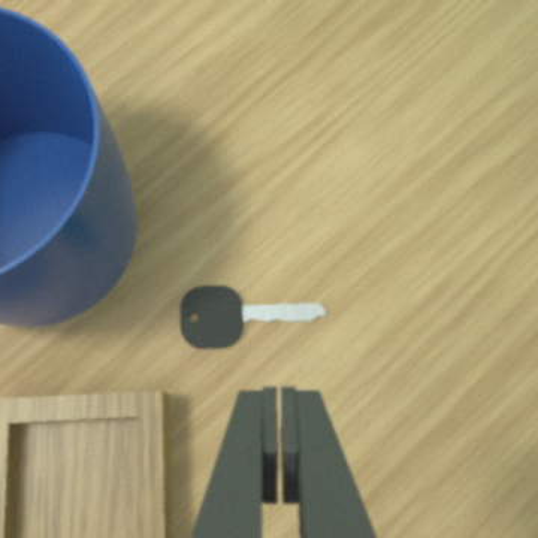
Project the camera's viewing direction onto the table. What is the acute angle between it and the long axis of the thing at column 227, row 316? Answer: 85°
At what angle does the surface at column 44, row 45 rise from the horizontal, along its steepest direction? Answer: 90°
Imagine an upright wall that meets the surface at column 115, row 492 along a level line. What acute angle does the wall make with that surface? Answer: 90°
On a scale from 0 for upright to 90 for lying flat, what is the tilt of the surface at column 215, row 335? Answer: 90°
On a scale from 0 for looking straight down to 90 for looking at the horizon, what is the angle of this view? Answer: 15°
